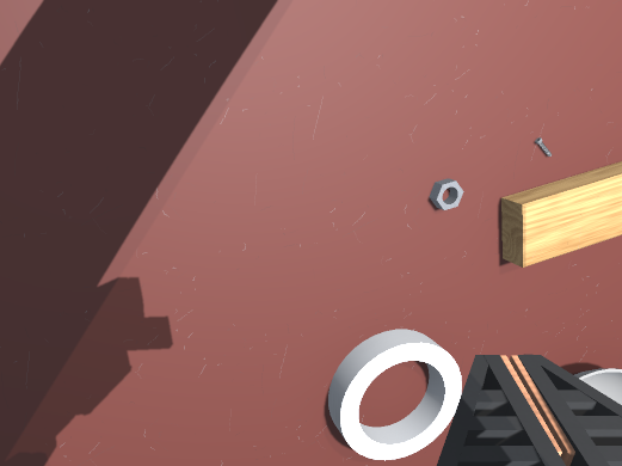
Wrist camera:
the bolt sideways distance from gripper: right by 15.7 centimeters
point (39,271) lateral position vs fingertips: left by 18.8 centimeters
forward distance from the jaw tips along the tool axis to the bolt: 32.8 centimeters
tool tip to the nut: 32.3 centimeters
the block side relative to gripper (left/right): right
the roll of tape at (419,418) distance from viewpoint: 46.6 centimeters
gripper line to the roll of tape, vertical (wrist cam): down by 26.3 centimeters
